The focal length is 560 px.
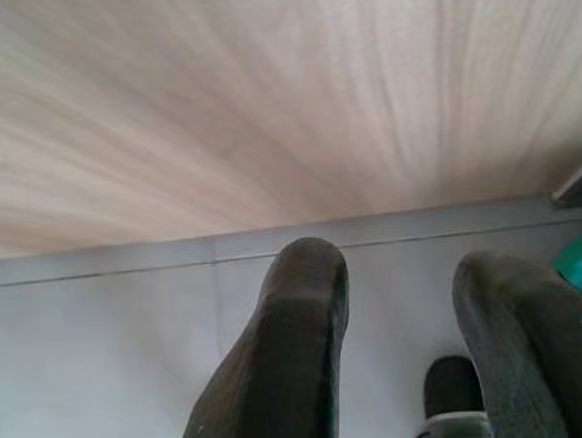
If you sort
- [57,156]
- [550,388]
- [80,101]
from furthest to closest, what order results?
[57,156] > [80,101] > [550,388]

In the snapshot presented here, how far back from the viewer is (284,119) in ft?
1.129

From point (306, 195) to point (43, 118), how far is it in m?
0.312

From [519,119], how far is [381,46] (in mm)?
163

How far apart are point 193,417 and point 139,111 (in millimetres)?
271

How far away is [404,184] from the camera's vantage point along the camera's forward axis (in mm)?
537

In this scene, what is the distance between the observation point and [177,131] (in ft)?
1.148

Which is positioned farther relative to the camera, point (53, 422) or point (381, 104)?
point (53, 422)

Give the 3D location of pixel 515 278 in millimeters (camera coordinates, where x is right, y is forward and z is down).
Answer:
(32, 78, 8)

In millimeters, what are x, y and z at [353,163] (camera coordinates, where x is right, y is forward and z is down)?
(51, 453, -45)

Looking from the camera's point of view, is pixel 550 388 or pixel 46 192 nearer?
pixel 550 388

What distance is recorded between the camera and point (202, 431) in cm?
6.1

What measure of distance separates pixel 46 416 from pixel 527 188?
659 millimetres

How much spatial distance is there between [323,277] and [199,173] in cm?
38.1

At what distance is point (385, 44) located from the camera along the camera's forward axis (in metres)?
0.254

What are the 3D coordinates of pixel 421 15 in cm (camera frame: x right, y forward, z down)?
(5.4, 22.9, -8.3)

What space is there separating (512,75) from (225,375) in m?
0.282

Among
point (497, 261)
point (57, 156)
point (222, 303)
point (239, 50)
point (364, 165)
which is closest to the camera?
point (497, 261)

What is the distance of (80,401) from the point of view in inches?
28.72

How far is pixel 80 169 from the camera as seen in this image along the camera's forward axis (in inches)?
16.41

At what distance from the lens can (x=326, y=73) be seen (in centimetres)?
28.1

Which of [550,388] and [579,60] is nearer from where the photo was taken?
[550,388]

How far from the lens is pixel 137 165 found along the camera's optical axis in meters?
0.415
